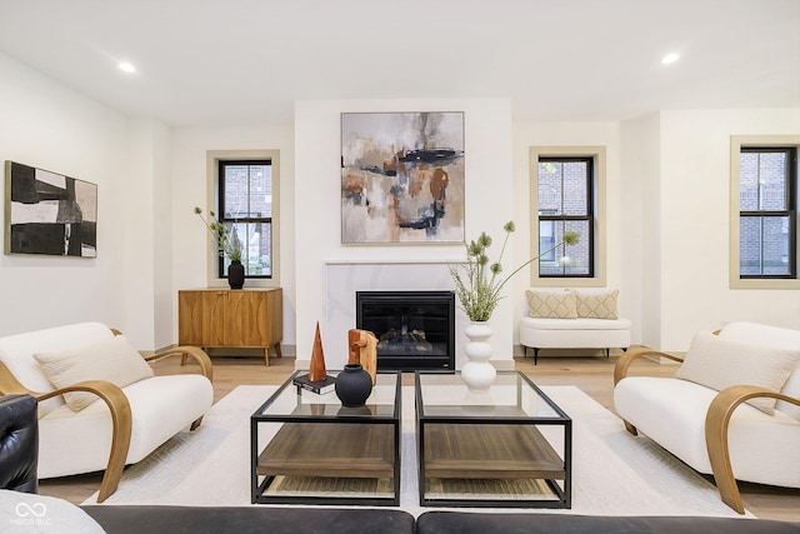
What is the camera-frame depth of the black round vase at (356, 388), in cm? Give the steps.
Opposite edges: (353, 363), (353, 408)
Physical size across the view ≈ 22.6 cm
Size in pixels = 408 - 363 = 45 px
Focal length ≈ 420 px
Distance = focal length * physical size / size in pixels = 420 * 22.6 / 45 = 210.9 cm
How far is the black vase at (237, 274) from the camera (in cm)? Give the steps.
Opposite edges: (236, 260), (236, 289)
Physical size across the view ≈ 33.9 cm
Size in pixels = 289 - 260 = 29 px
Distance = focal length * physical size / size in pixels = 420 * 33.9 / 29 = 491.0 cm
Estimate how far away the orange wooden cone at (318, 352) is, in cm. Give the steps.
Opposite edges: (317, 321), (323, 380)
Physical size across the view ≈ 34.7 cm
Size in pixels = sqrt((323 - 317)^2 + (380 - 321)^2) = 59 px
Distance = focal length * physical size / size in pixels = 420 * 34.7 / 59 = 247.0 cm
